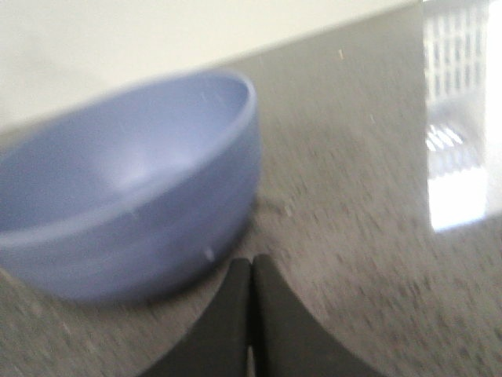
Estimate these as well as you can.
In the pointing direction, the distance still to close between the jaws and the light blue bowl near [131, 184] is 15.5 cm.
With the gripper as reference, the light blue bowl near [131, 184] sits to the left.
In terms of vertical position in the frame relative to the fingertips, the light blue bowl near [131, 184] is further up.
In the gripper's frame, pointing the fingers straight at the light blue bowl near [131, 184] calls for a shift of 8.4 cm to the left and 2.6 cm down.
